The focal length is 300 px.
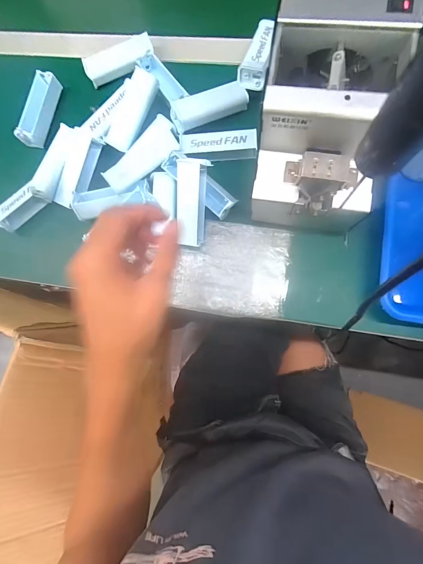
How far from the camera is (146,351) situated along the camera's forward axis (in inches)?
9.56

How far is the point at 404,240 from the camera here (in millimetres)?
425

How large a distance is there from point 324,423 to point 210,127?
0.491 m

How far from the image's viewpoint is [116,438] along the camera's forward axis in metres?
0.265

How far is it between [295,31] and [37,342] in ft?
1.301

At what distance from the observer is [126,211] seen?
0.784 feet

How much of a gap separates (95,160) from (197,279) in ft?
0.701

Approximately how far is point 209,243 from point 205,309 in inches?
3.44

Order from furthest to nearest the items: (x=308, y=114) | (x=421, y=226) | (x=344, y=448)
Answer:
(x=344, y=448) > (x=421, y=226) > (x=308, y=114)

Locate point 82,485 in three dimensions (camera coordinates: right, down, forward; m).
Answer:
(-0.128, 0.202, 0.299)

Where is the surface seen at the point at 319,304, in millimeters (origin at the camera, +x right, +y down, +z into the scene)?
(135, 28, 377)

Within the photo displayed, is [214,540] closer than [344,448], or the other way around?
[214,540]

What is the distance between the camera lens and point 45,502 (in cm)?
34.6

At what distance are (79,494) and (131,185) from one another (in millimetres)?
346

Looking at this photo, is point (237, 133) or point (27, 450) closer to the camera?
point (27, 450)

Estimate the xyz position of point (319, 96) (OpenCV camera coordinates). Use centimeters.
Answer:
(9.2, -15.9, 25.9)

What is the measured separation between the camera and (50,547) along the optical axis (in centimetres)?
35.7

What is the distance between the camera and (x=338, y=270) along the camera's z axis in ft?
1.250

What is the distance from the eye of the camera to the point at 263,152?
323mm

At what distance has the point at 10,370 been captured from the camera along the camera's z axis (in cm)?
30.1

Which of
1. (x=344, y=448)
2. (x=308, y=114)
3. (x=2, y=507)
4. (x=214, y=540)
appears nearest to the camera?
(x=214, y=540)

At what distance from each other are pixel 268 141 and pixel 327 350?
0.388m

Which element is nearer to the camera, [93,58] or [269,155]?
[269,155]
